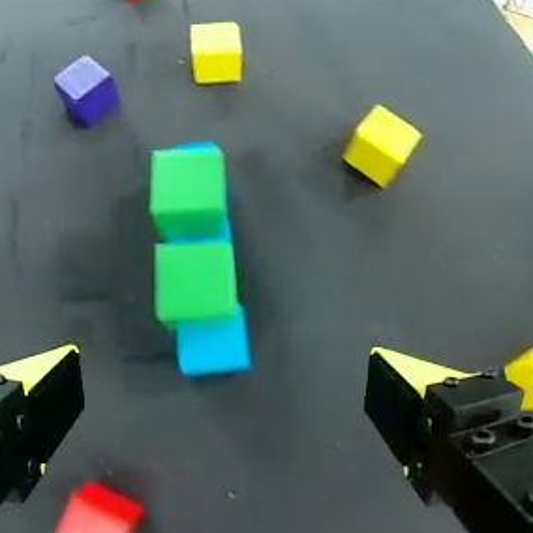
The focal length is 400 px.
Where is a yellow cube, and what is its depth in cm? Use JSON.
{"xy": [385, 139], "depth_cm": 20.7}
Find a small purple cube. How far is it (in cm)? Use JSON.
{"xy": [85, 87], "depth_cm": 22.8}
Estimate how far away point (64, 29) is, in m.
0.296
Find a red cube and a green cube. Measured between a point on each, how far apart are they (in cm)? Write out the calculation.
Red cube: pixel (102, 518), depth: about 13.3 cm
Green cube: pixel (194, 274), depth: about 15.0 cm
Difference in the image plane: about 12.4 cm
Depth difference = 15.0 - 13.3 = 1.7 cm
Total distance = sqrt(difference in the image plane^2 + depth difference^2) = sqrt(12.4^2 + 1.7^2) = 12.5 cm
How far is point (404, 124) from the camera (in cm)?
21.2
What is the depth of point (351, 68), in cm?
27.0
